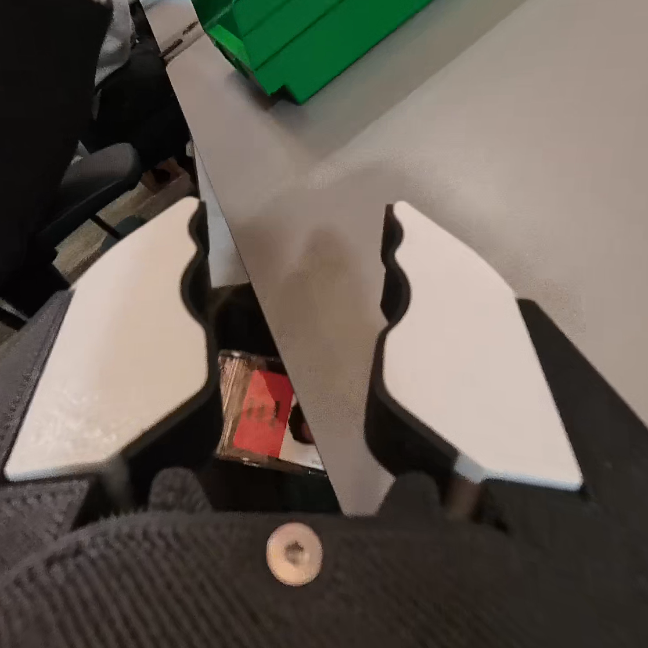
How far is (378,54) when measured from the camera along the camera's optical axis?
35.1 centimetres

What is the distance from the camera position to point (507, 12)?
0.976 feet

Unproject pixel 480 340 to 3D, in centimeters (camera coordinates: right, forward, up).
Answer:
(2.7, 8.7, -0.2)

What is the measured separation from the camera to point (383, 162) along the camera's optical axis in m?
0.285

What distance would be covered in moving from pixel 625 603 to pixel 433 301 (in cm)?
5.0

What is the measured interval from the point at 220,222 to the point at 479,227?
1.305ft

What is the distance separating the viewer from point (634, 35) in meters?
0.236

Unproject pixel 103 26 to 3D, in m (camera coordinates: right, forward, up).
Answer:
(-0.152, 0.279, 0.203)

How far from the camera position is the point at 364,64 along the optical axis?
35.4 centimetres

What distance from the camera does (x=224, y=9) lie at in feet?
1.470

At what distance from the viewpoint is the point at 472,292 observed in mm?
97

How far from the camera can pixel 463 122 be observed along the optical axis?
0.268 metres

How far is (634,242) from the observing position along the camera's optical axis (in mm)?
191

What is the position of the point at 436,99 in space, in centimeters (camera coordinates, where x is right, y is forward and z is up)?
(7.4, 29.0, 15.0)
